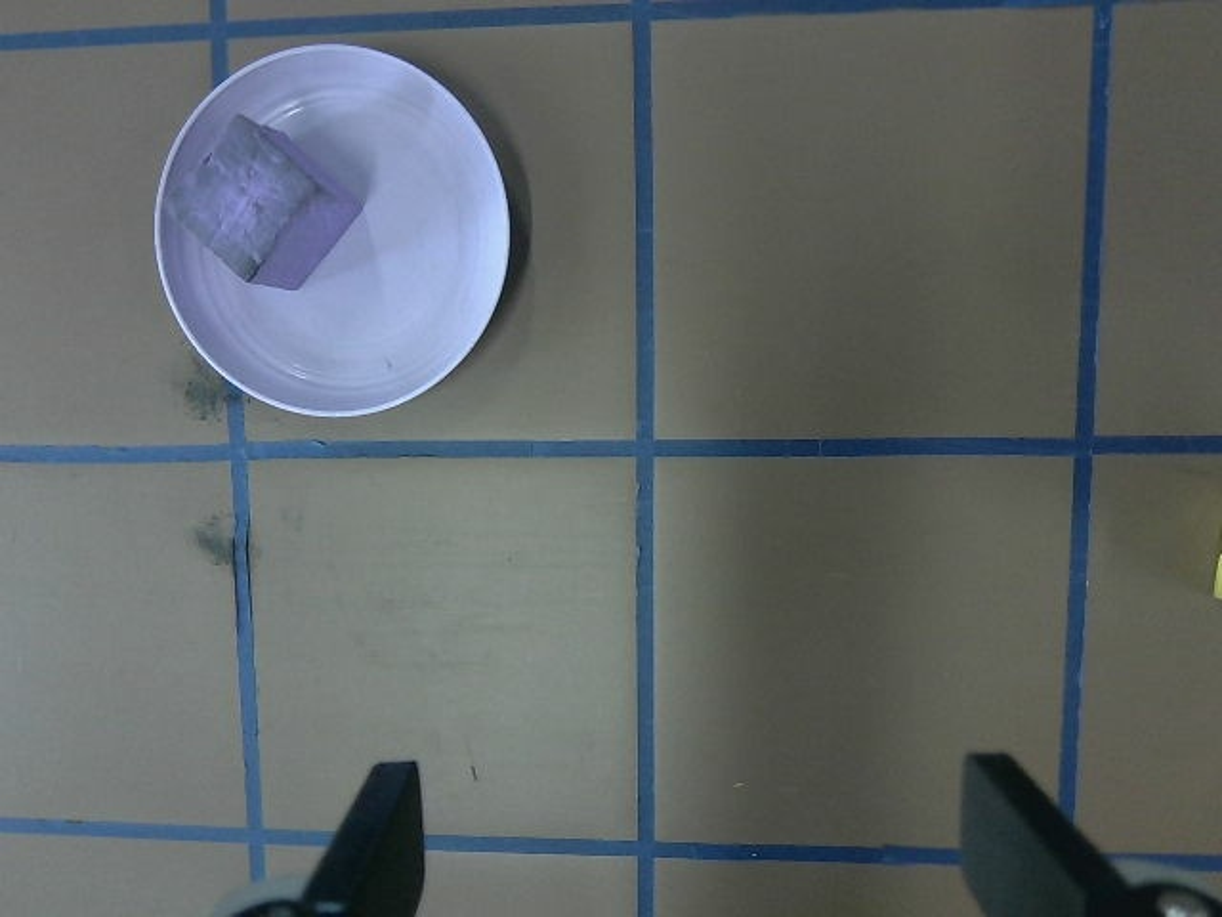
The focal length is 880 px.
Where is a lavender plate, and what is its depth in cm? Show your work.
Location: (421, 287)
Edges: (333, 44), (333, 415)
Size in the image = 415 − 44 = 371 px
Physical size ≈ 19.9 cm
Distance = focal length × physical size / size in the image = 880 × 19.9 / 371 = 47.2 cm
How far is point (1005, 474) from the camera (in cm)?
48.8
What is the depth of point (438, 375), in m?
0.48
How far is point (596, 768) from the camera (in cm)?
52.1
